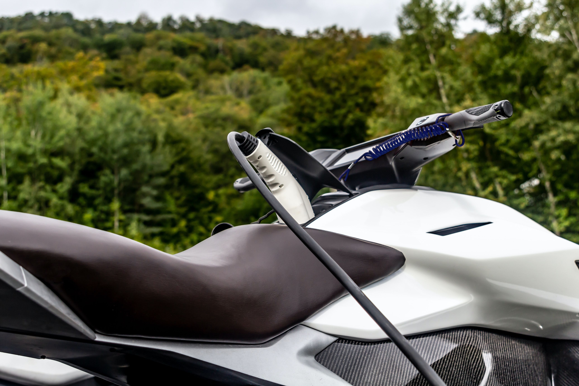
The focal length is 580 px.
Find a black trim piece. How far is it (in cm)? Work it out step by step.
Position in the image: (458, 228)
Opposite edges: (427, 232), (491, 222)
Size in pixels = √((491 − 427)² + (232 − 222)²) = 65 px
Physical size ≈ 12.4 cm
Depth = focal length × physical size / size in pixels = 580 × 12.4 / 65 = 110.6 cm
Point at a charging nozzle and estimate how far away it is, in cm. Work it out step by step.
Position in the image: (275, 176)
Opposite edges: (241, 133), (309, 219)
Size in pixels = √((309 − 241)² + (219 − 133)²) = 110 px
Physical size ≈ 20.1 cm
Depth = focal length × physical size / size in pixels = 580 × 20.1 / 110 = 106.0 cm
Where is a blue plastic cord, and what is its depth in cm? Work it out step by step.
Position in the image: (404, 139)
Opposite edges: (338, 179), (461, 130)
Size in pixels = √((461 − 338)² + (179 − 130)²) = 132 px
Physical size ≈ 25.4 cm
Depth = focal length × physical size / size in pixels = 580 × 25.4 / 132 = 111.6 cm
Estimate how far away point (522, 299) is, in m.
1.06
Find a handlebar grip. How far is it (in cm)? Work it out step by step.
Position in the image: (480, 115)
Opposite edges: (447, 123), (512, 107)
Size in pixels = √((512 − 447)² + (123 − 107)²) = 67 px
Physical size ≈ 12.0 cm
Depth = focal length × physical size / size in pixels = 580 × 12.0 / 67 = 103.9 cm
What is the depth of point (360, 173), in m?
1.20
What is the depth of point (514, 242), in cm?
108.1
